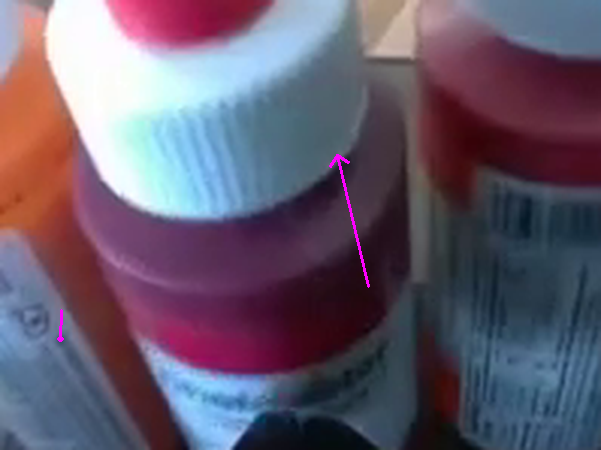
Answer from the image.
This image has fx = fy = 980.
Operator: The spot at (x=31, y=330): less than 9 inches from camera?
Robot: yes
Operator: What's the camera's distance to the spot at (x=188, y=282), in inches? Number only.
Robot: 3.5
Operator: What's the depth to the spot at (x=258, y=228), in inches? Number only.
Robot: 3.5
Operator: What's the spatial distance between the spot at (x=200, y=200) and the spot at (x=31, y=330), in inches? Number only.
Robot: 1.8
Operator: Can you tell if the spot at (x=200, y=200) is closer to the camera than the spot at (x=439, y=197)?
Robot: yes
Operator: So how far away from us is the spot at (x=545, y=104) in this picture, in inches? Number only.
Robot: 3.6
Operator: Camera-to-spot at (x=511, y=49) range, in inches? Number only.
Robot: 3.7
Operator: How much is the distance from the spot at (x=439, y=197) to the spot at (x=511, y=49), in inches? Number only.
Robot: 0.9
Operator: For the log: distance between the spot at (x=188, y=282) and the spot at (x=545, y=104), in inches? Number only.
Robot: 1.4
